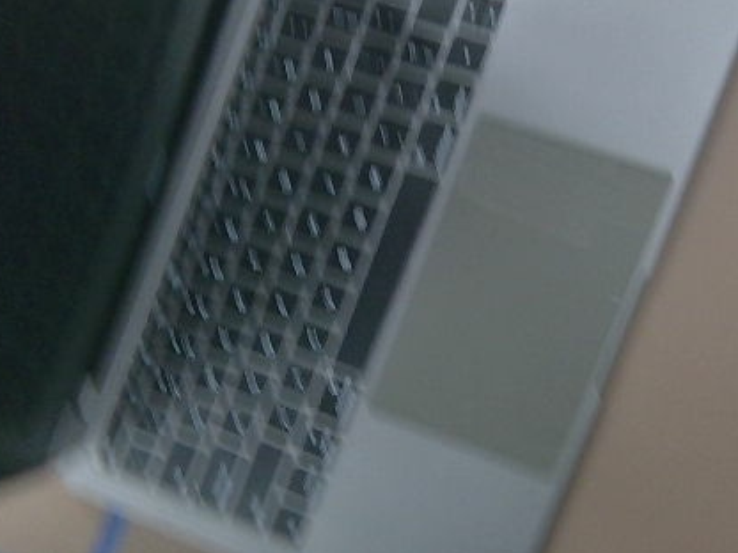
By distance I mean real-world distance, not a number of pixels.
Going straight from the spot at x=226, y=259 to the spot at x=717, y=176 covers 0.21 m.
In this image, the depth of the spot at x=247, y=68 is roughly 0.36 m.
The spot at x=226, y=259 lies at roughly 0.36 m from the camera.
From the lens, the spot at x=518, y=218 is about 0.34 m away.
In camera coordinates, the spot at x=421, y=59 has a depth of 0.35 m.
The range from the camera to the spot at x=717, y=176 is 0.33 m.
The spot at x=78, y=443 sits 0.37 m from the camera.
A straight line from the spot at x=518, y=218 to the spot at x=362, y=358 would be 0.09 m long.
